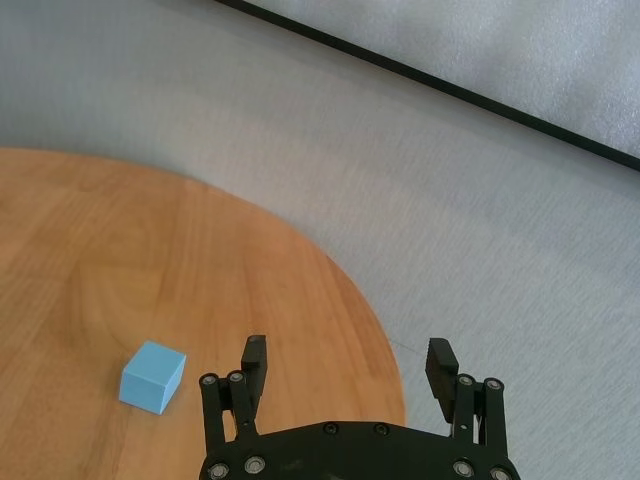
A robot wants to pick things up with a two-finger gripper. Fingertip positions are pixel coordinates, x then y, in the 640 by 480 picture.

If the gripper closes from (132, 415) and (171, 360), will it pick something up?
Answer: Yes

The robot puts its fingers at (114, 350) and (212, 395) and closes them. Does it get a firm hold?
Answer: Yes

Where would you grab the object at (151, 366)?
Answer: [[116, 371], [189, 399]]

